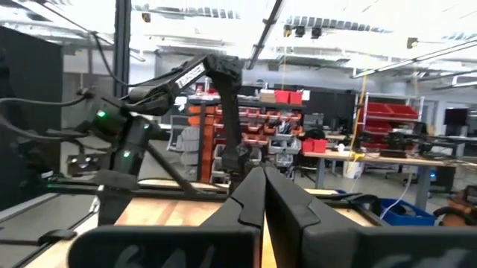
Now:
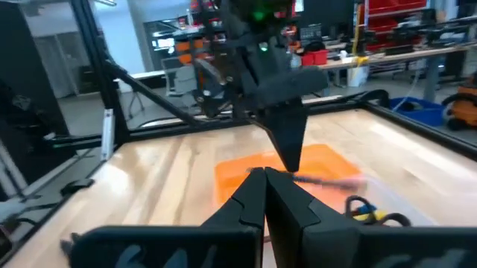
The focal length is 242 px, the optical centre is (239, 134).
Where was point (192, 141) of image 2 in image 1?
[185, 210]
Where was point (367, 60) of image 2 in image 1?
[362, 157]
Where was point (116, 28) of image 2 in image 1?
[138, 80]
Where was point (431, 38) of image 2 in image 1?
[422, 149]
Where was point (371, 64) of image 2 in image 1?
[366, 161]
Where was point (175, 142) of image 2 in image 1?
[167, 207]
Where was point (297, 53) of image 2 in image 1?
[298, 136]
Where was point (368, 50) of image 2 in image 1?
[364, 146]
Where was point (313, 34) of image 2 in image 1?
[315, 122]
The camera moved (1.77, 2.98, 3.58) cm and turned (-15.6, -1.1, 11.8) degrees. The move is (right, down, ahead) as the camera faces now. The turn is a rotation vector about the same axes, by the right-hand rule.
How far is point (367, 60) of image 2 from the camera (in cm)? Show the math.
Match in image 1: (362, 157)
Lens distortion: small
Without the rotation = (362, 157) rotated by (15.6, 1.1, -11.8) degrees = (366, 64)
Parallax in y = 64 - 60 = 4 px, too small to triangulate
Estimated depth: about 209.4 cm
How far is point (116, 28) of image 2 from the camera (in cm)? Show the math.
Match in image 1: (138, 80)
Lens distortion: small
Without the rotation = (138, 80) rotated by (15.6, 1.1, -11.8) degrees = (118, 30)
Parallax in x = 118 - 116 = 2 px, too small to triangulate
Estimated depth: about 405.0 cm
